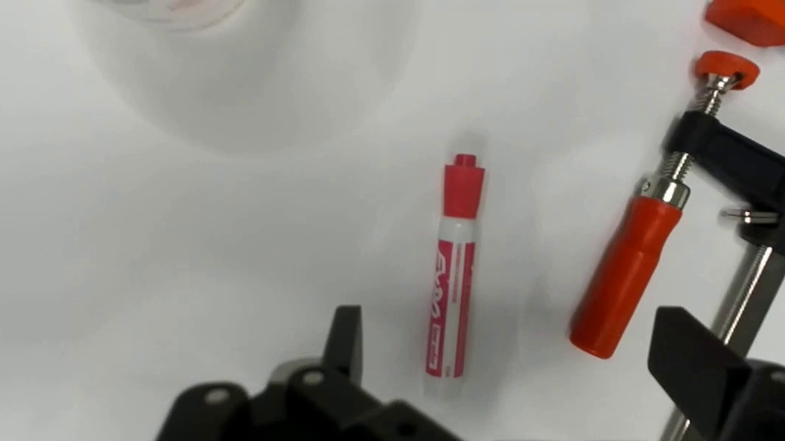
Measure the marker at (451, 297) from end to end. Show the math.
True size: about 12.0 cm
Opposite edges: (441, 398), (466, 154)
Size in the image = sqrt((466 - 441)^2 + (398 - 154)^2) = 245 px
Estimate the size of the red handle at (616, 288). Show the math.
True size: about 8.1 cm
Opposite edges: (586, 350), (660, 200)
Size in the image = sqrt((660 - 586)^2 + (350 - 200)^2) = 167 px
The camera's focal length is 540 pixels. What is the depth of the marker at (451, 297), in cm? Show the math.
Depth = focal length * true size / size in the image = 540 * 12.0 / 245 = 26.4 cm
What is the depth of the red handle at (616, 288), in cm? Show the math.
Depth = focal length * true size / size in the image = 540 * 8.1 / 167 = 26.2 cm
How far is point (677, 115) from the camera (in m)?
0.267
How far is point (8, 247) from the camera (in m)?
0.226
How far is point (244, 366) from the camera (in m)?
0.253
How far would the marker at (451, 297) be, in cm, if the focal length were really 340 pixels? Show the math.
Depth = focal length * true size / size in the image = 340 * 12.0 / 245 = 16.7 cm
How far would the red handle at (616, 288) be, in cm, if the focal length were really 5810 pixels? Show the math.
Depth = focal length * true size / size in the image = 5810 * 8.1 / 167 = 281.8 cm
